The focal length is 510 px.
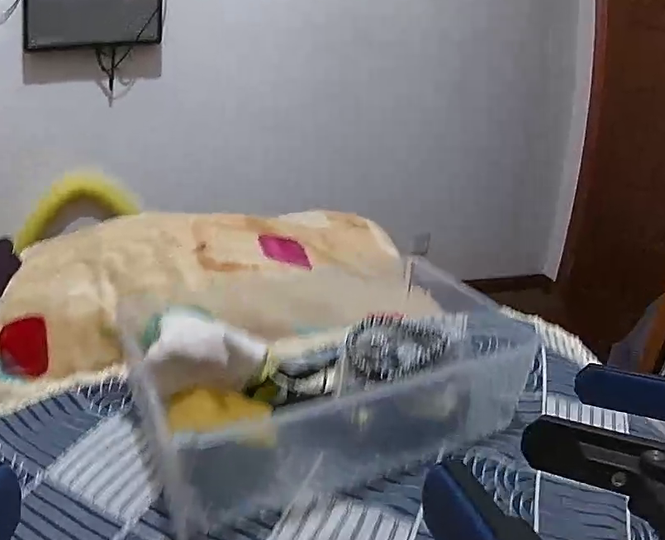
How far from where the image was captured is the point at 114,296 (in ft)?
2.166

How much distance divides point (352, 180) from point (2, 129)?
3.855 ft

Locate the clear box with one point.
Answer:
(355, 442)

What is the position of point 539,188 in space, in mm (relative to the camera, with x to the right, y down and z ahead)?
(990, -394, 2256)

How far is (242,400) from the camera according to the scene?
25.5 centimetres

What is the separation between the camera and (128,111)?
1.377 metres

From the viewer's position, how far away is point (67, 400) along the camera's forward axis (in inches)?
12.81

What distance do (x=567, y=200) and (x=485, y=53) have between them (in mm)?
859

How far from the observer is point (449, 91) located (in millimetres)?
1846

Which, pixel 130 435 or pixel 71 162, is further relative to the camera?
pixel 71 162

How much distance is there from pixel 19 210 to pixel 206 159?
61.1 centimetres

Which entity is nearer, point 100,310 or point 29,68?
point 100,310

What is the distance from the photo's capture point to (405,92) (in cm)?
176.4

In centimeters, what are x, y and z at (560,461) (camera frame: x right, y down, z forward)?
(7.7, 5.9, 14.6)

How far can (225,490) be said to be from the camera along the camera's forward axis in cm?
23.2

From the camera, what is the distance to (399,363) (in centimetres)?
31.6

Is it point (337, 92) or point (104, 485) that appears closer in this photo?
point (104, 485)

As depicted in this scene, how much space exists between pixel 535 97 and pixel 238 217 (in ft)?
5.623
